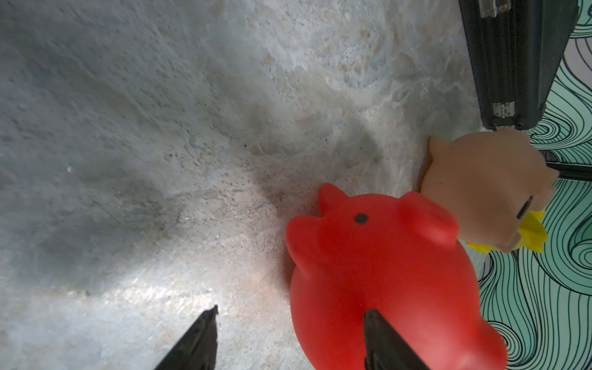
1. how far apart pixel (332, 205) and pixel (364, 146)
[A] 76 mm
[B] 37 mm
A
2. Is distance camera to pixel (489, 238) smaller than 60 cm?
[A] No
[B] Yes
B
